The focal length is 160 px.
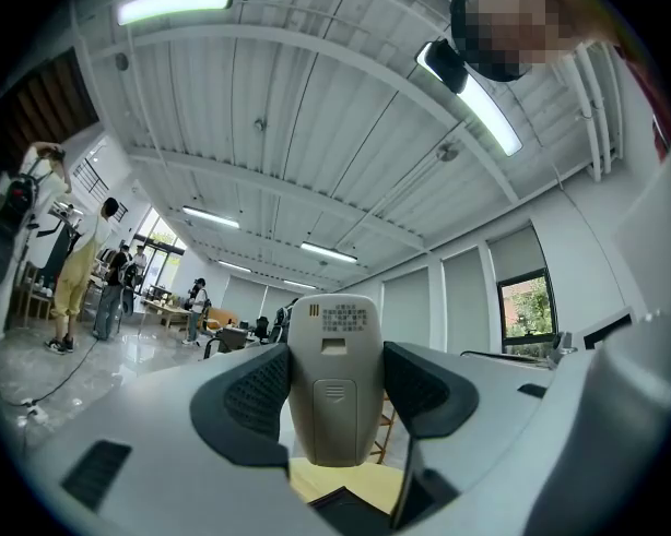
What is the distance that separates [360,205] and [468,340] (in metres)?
2.84

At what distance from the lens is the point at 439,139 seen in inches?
52.71

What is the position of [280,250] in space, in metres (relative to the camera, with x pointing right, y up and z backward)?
(-1.444, 0.456, -4.213)

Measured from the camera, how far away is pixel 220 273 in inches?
208.36

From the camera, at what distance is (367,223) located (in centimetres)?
264.5

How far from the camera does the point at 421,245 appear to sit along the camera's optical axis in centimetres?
306.6

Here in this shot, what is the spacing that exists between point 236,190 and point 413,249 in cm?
367.4

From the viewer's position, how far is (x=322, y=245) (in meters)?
3.96

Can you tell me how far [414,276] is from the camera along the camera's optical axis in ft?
11.94

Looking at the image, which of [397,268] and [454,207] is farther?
[397,268]

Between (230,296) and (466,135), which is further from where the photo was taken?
(230,296)

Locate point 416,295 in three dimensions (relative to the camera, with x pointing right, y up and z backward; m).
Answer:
(1.793, -0.609, -3.435)

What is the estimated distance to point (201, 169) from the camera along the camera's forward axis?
5.950ft

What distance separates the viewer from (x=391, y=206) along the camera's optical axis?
2485 millimetres

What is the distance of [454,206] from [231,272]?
21.416ft

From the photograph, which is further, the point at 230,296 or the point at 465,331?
the point at 230,296

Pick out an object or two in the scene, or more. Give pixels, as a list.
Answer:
- remote control [334, 370]

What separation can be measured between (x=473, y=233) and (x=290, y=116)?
3.26 meters
